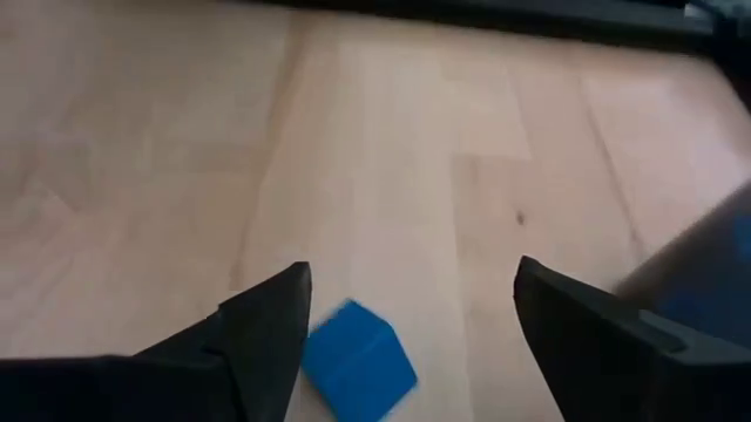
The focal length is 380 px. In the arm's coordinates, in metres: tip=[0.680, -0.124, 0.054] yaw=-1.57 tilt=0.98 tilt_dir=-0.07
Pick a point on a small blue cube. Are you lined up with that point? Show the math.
Small blue cube: at (357, 360)
Spot straight below the gripper: (389, 329)
Gap right in the picture: about -0.014 m
Gap up in the picture: about -0.017 m
Picture right, in the arm's axes = (cos(yaw), sin(yaw)) = (cos(-1.57), sin(-1.57)) = (0.001, -1.000)
Picture up, in the arm's axes = (-sin(yaw), cos(yaw)) = (1.000, 0.001)
Move = gap right * picture right + gap up * picture up = -0.014 * (0.001, -1.000) + (-0.017) * (1.000, 0.001) = (-0.017, 0.014) m
New position = tip + move = (0.680, -0.124) + (-0.017, 0.014) = (0.663, -0.110) m
Distance to move = sqrt((-0.017)^2 + 0.014^2) = 0.022 m
Lined up (within 0.02 m)? 0.022 >= 0.02, so no
